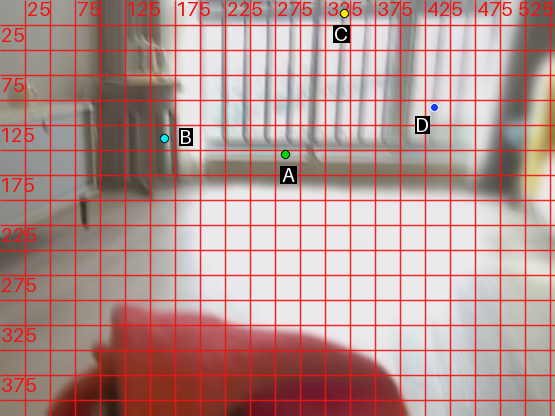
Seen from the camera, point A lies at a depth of 3.67 metres.
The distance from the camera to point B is 3.24 metres.
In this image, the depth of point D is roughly 3.68 metres.
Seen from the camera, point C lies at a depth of 3.64 metres.
